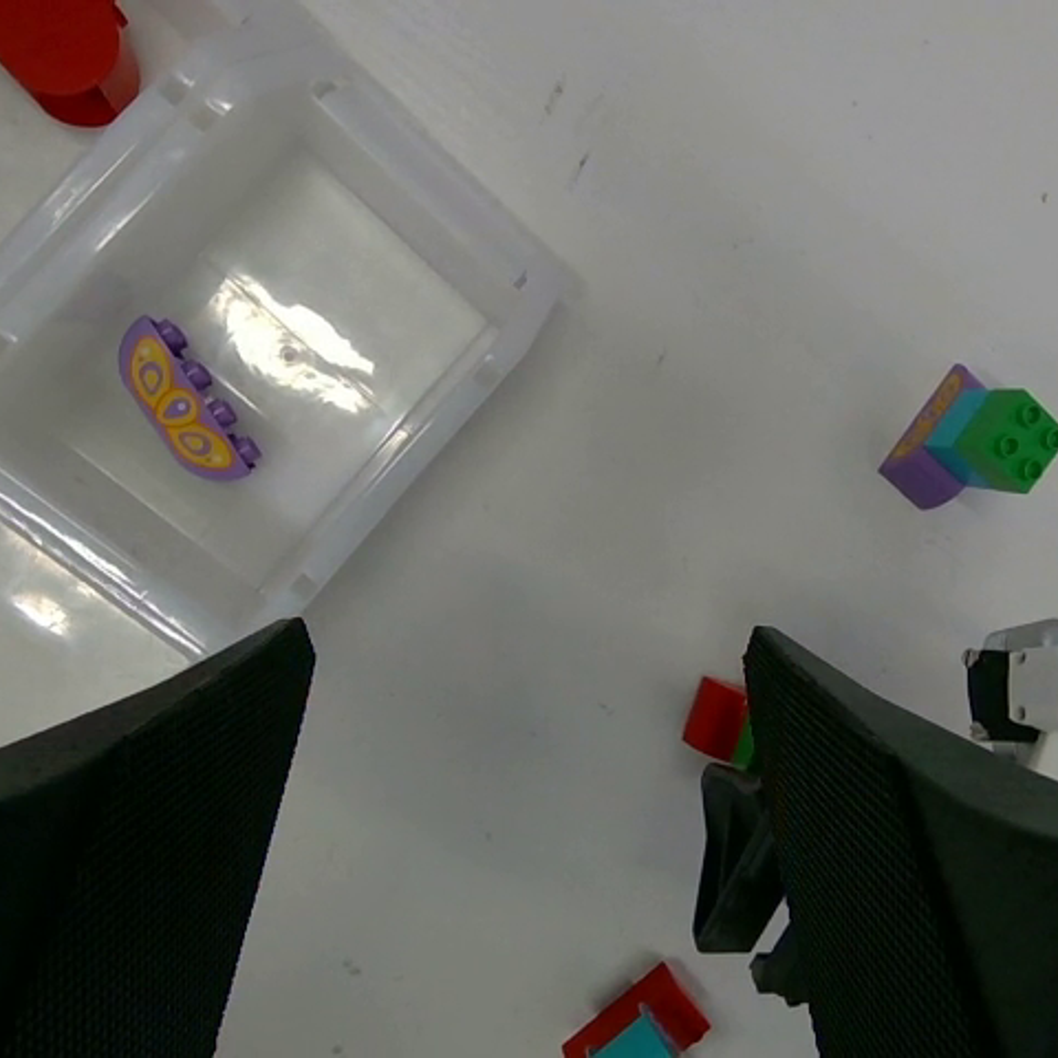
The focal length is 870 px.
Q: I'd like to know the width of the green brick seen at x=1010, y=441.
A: 1.3 in.
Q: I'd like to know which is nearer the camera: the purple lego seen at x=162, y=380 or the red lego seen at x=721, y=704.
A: The purple lego.
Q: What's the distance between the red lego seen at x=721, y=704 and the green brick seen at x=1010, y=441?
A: 6.5 in.
